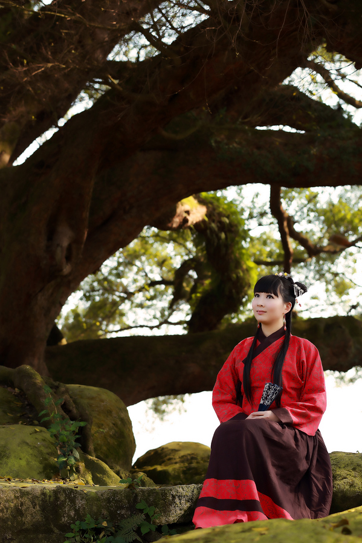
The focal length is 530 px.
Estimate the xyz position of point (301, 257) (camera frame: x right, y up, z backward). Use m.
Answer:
(2.88, 0.34, -12.67)

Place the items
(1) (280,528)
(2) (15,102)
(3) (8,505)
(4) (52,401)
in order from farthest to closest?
1. (2) (15,102)
2. (4) (52,401)
3. (3) (8,505)
4. (1) (280,528)

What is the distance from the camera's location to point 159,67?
5.92 metres

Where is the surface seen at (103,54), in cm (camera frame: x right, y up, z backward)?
(-93, 261, -632)

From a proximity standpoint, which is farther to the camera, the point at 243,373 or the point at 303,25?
the point at 303,25

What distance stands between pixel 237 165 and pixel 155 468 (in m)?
4.00

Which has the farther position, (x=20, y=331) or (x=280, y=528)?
(x=20, y=331)

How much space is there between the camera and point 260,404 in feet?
11.0

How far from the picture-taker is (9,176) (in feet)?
24.8

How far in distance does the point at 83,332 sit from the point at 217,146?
7224 mm

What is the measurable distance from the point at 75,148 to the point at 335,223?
24.0 ft

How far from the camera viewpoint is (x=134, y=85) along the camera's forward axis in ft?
20.5

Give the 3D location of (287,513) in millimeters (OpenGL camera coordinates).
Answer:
(590, -1335, -2954)

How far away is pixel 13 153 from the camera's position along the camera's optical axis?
9.72m

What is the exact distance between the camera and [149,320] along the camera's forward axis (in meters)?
12.7

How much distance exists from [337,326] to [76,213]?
4.85 metres

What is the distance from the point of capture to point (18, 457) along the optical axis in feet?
13.0

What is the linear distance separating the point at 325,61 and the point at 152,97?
187 cm

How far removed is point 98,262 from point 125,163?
143cm

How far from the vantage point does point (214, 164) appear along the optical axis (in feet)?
22.9

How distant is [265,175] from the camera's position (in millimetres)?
7045

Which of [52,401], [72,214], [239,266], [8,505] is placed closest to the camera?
[8,505]

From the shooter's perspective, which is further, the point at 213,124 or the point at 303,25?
the point at 213,124
